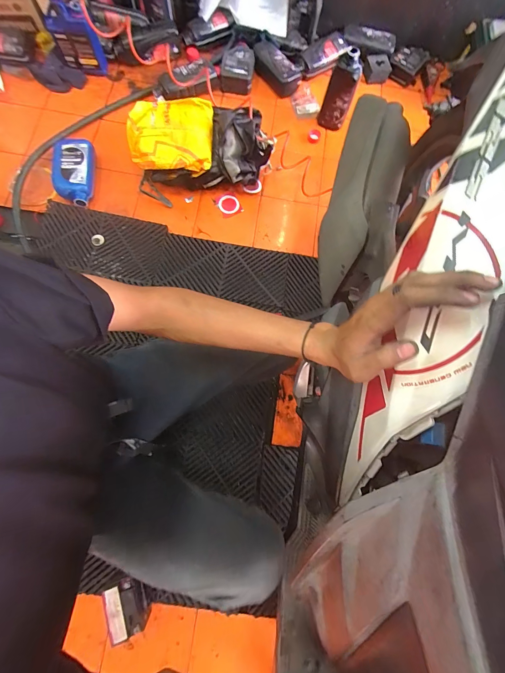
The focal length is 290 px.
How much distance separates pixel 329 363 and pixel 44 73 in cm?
141.8

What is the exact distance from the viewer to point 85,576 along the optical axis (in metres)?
0.69

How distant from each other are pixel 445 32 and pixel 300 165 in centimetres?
86.5

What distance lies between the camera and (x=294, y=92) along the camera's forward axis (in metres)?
1.05

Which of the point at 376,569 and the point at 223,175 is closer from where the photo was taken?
the point at 376,569

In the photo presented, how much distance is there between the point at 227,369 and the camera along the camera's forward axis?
572mm

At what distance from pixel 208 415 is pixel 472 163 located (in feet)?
2.42

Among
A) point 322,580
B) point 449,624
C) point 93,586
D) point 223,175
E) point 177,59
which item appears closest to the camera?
point 449,624

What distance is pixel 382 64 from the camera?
42.45 inches

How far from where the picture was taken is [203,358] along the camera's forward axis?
22.76 inches

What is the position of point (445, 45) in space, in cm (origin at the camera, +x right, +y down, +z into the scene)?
(76.2, -114.9, 116.3)

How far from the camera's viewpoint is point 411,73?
108.6 centimetres

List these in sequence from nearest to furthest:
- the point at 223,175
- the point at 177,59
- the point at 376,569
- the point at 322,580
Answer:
the point at 376,569, the point at 322,580, the point at 223,175, the point at 177,59

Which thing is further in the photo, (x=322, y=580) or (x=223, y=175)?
(x=223, y=175)

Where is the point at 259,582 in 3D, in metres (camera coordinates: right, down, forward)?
(0.009, 0.333, 0.398)

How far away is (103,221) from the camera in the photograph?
920 mm

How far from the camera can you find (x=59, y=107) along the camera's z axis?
1.04m

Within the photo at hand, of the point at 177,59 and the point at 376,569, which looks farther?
the point at 177,59

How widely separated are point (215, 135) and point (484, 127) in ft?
2.75

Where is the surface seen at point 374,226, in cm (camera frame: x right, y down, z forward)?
(23.9, -21.5, 57.5)

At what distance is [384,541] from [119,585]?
0.66 meters

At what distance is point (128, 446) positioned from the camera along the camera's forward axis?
0.51 metres

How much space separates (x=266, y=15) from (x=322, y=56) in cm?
22.5
